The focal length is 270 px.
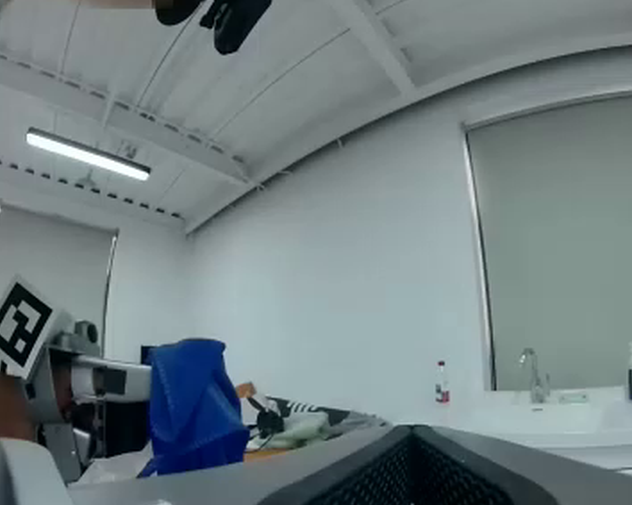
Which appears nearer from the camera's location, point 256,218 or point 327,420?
point 327,420

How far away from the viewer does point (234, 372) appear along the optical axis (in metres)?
2.705

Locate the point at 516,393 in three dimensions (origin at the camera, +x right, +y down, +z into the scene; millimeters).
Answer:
(878, 649, 883)

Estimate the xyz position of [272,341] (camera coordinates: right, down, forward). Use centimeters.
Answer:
(-40.0, 75.1, 233.0)

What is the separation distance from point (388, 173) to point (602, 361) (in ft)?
5.825

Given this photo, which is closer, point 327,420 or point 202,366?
point 202,366

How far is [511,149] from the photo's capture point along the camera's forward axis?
1380mm

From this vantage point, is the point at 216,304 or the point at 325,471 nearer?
the point at 325,471

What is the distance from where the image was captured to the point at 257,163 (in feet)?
9.417

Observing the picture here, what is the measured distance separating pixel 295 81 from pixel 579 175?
78.48 inches

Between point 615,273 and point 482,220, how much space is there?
82.7 cm

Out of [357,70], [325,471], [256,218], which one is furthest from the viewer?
[256,218]

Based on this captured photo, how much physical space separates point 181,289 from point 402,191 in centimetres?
347.7

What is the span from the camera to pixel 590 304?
0.862 meters

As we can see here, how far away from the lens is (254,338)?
253.6 cm

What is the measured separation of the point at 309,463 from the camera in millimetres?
73

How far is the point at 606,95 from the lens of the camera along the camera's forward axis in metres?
0.952

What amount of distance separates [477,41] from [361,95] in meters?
0.896

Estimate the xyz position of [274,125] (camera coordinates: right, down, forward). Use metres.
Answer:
(-0.400, -1.085, 2.368)

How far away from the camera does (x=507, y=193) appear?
4.379 feet

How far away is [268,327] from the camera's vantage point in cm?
240.5

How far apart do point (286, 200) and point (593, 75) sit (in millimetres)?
2598

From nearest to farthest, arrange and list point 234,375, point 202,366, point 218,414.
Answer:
1. point 218,414
2. point 202,366
3. point 234,375
